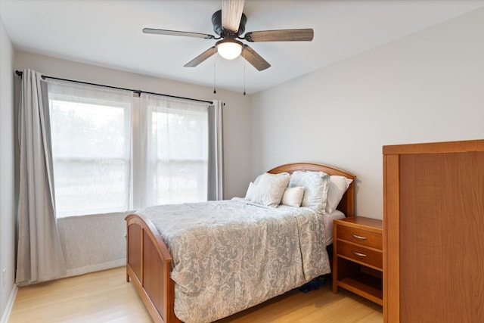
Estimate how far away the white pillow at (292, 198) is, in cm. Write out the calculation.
Edges: (282, 196), (303, 196)
Real size ~ 24.2 cm
Size in pixels = 303 - 282 = 21 px
Focal length ~ 250 px
Depth = focal length * real size / size in pixels = 250 * 24.2 / 21 = 288.1 cm
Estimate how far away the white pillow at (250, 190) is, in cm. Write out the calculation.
Edges: (253, 182), (247, 200)
Real size ~ 24.8 cm
Size in pixels = sqrt((253 - 247)**2 + (200 - 182)**2) = 19 px
Depth = focal length * real size / size in pixels = 250 * 24.8 / 19 = 326.3 cm
